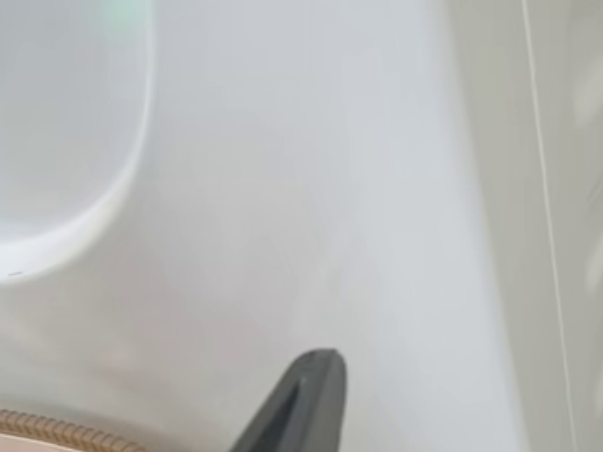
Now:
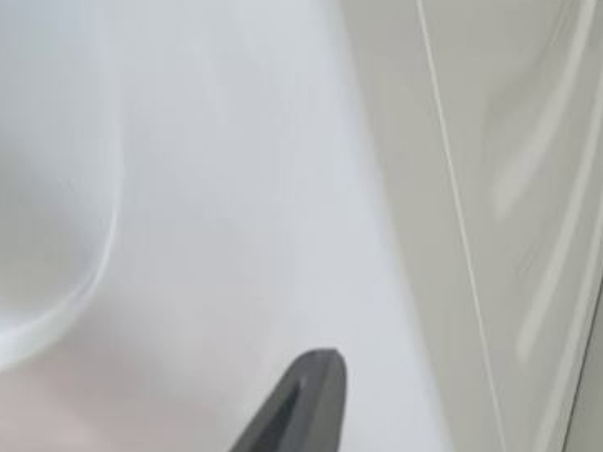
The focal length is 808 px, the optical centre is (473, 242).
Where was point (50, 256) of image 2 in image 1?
[79, 155]
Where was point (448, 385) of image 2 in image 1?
[519, 315]
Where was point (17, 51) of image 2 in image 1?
out of view
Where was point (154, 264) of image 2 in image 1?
[190, 164]
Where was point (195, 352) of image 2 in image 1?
[236, 266]
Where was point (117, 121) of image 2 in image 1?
out of view
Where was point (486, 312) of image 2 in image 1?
[561, 237]
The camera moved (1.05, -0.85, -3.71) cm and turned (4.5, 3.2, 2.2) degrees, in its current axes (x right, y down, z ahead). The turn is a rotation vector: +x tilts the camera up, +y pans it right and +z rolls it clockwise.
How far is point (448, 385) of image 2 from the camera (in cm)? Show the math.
Match in image 1: (519, 315)
Lens distortion: small
Without the rotation = (519, 315) rotated by (-4.5, -3.2, -2.2) degrees = (478, 378)
Shift in x = 478 - 448 = 30 px
Pixels from centre = 478 - 473 = 5 px
Depth = (focal length * move right - pixels from centre * move ahead) / shift = (808 * 1.05 - 5 * (-3.71)) / 30 = (848.4 - (-18.55)) / 30 = 866.95 / 30 = 28.9 cm
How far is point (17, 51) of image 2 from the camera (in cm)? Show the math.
Match in image 1: out of view, so can't triangulate
Estimated depth ~ 24.8 cm
